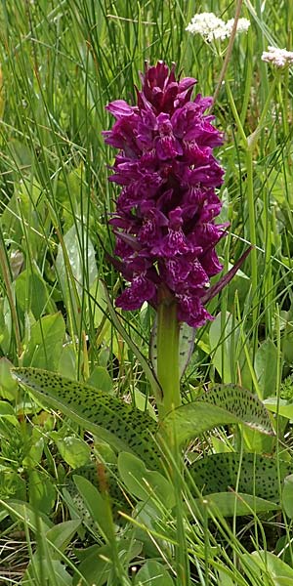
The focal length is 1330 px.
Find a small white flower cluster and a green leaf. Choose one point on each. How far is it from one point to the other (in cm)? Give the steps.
Small white flower cluster: at (215, 26), depth ~ 52.5 cm
Green leaf: at (95, 411), depth ~ 46.5 cm
Offset across the image ~ 15.4 cm
Depth offset = 52.5 - 46.5 = 6.0 cm
Straight-line distance = sqrt(offset across the image**2 + depth offset**2) = sqrt(15.4**2 + 6.0**2) = 16.5 cm
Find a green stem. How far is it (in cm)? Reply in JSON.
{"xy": [168, 356], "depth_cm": 47.0}
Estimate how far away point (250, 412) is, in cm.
44.3
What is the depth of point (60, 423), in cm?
52.2
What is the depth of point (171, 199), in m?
0.452
